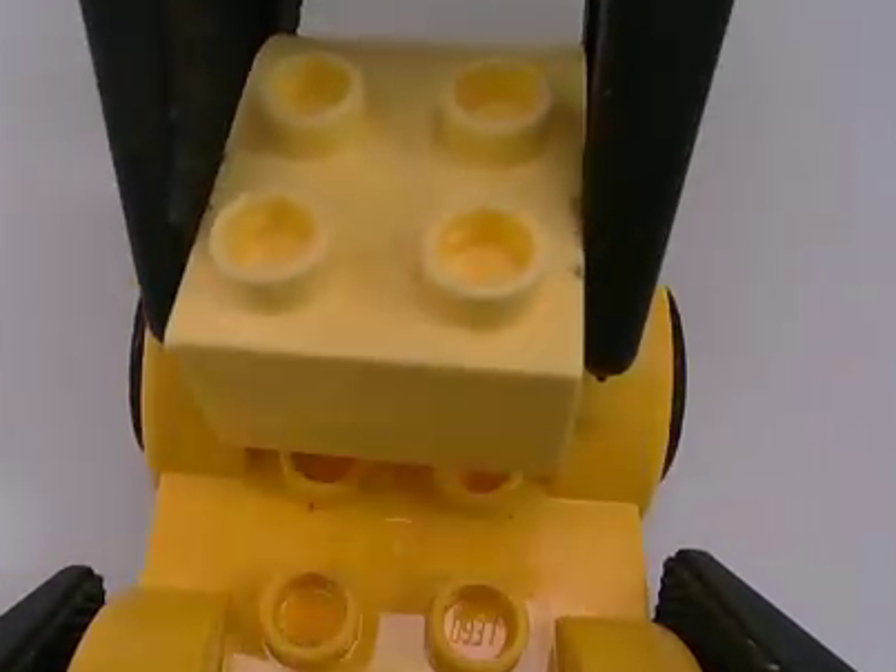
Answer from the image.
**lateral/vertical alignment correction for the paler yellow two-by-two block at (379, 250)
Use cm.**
Left by 0.0 centimetres and up by 4.4 centimetres

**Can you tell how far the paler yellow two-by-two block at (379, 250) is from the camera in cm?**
7.3 centimetres

